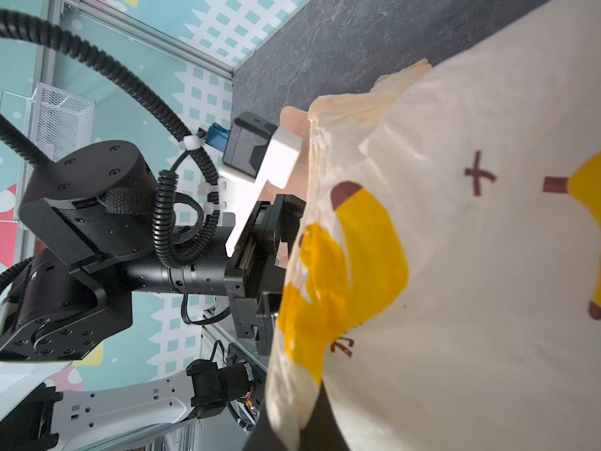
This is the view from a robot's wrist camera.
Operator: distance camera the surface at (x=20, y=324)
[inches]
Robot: 6.7
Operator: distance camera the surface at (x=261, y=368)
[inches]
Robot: 21.7
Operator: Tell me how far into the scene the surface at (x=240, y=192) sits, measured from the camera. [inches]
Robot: 6.8
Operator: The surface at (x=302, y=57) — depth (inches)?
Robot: 19.6
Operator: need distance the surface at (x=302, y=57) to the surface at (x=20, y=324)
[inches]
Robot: 21.1
